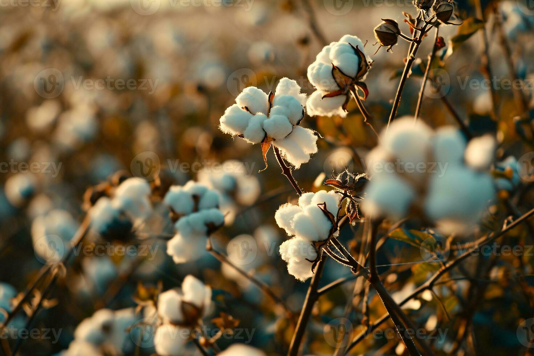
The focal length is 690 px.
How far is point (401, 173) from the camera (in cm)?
31.0
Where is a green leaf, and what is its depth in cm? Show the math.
Pixel: (463, 34)
Edges: (444, 60), (478, 19)
Size in pixels = √((478 − 444)² + (60 − 19)²) = 53 px
True size ≈ 4.0 cm
Depth = focal length × true size ÷ size in pixels = 690 × 4.0 ÷ 53 = 52.1 cm
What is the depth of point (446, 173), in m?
0.302
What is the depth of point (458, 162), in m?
0.305
